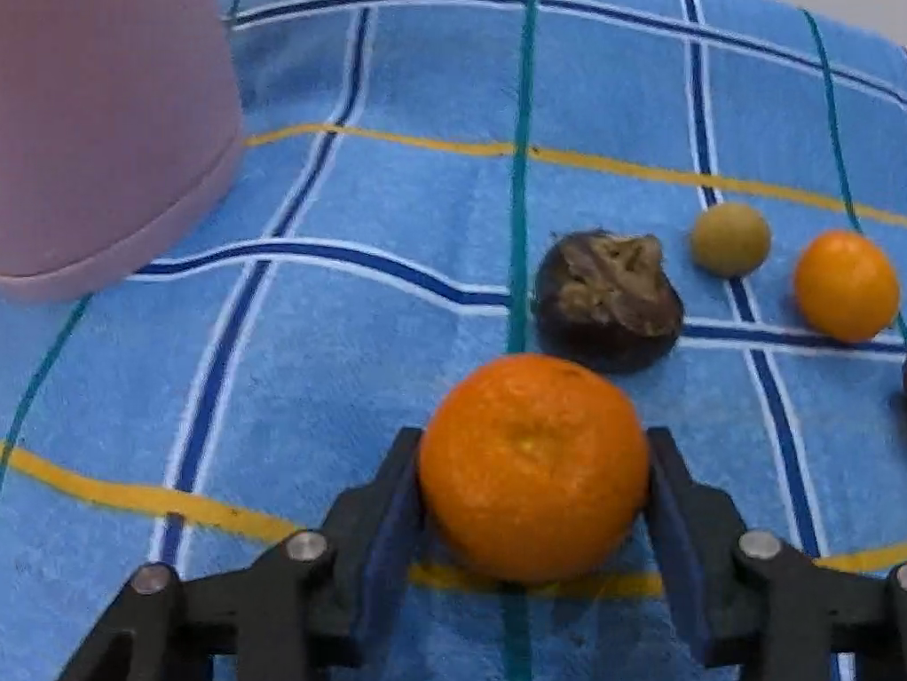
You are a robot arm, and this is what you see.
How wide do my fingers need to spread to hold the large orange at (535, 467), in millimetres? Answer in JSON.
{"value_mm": 43}

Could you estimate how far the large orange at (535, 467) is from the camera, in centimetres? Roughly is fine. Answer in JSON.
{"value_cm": 9}

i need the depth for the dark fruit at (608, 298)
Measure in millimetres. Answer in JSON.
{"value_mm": 139}

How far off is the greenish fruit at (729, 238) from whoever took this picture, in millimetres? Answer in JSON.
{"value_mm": 176}

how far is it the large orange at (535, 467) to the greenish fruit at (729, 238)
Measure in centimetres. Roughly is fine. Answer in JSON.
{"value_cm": 12}

